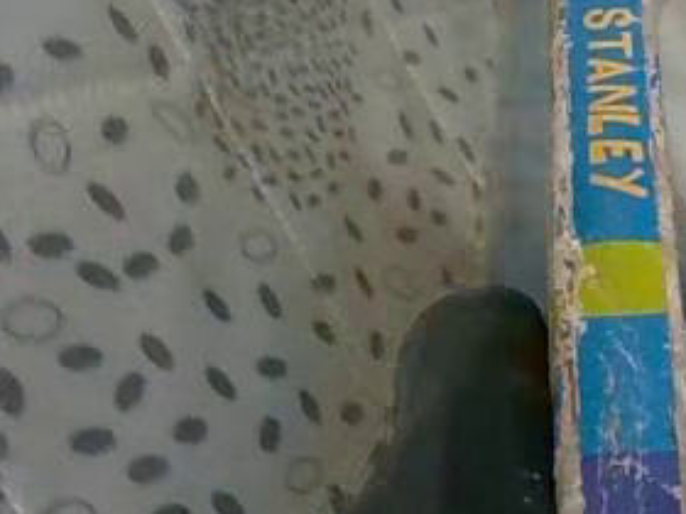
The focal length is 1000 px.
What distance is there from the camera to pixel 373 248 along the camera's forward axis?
0.25 m

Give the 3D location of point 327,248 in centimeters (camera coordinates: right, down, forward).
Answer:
(-0.3, -0.2, 24.2)

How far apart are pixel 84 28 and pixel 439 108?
121 mm

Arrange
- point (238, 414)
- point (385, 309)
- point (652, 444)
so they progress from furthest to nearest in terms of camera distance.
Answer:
point (385, 309)
point (238, 414)
point (652, 444)

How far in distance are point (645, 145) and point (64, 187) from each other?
5.56 inches

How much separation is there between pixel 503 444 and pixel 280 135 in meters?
0.19

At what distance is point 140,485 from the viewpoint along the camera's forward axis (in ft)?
0.60

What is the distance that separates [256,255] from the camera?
224mm

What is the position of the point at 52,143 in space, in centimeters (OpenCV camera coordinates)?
(-5.4, -2.1, 20.0)

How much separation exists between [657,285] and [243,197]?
0.17 metres

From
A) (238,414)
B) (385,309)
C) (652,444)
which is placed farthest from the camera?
(385,309)

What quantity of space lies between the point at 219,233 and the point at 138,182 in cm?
2.0

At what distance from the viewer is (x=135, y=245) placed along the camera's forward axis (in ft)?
0.66

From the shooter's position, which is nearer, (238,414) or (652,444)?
(652,444)

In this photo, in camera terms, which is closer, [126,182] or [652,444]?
[652,444]

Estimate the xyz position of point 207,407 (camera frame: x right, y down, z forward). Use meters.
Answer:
(-0.026, 0.029, 0.198)

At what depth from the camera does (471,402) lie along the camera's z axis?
2.73 inches

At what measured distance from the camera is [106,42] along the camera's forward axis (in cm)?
22.0

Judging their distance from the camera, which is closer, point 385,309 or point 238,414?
point 238,414

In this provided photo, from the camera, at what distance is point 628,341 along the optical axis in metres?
0.07

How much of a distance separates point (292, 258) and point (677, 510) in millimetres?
176

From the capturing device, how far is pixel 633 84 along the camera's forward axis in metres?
0.08

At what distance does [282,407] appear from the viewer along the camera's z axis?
0.694 feet
